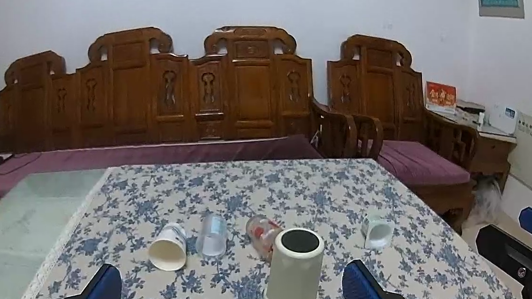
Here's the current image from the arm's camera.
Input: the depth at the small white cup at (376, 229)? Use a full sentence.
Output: The small white cup at (376, 229) sits 21.9 inches from the camera.
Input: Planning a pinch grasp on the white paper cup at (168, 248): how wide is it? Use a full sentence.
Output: The real-world width of the white paper cup at (168, 248) is close to 2.6 inches.
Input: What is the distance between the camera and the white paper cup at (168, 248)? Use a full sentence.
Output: Looking through the camera, the white paper cup at (168, 248) is about 20.2 inches away.
